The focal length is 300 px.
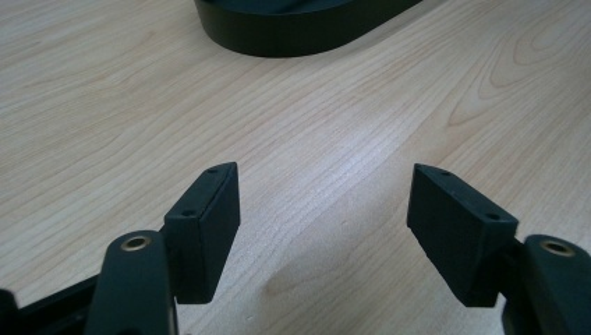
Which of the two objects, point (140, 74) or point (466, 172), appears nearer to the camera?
point (466, 172)

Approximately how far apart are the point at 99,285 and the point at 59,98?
0.662 ft

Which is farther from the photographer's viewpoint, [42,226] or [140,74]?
[140,74]

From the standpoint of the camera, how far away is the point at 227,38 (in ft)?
0.695

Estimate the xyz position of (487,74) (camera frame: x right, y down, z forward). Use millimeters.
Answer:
(119, -58, 186)

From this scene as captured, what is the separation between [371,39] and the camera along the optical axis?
0.216 meters

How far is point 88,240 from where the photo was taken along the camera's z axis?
0.450ft

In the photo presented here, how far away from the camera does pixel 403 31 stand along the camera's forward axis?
0.721 feet

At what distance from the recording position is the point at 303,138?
0.544ft

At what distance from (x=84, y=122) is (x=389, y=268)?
0.192 m

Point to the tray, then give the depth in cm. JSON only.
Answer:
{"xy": [307, 24], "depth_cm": 19.3}

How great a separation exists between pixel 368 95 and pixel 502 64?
0.090m

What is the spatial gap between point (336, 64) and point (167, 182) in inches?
5.08

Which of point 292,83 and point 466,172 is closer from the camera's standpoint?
point 466,172

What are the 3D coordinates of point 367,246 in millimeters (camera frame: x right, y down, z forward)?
(30, 33, 128)

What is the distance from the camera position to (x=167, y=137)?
0.566ft

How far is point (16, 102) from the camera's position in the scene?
0.652 feet

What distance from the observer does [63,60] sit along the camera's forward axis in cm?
22.4
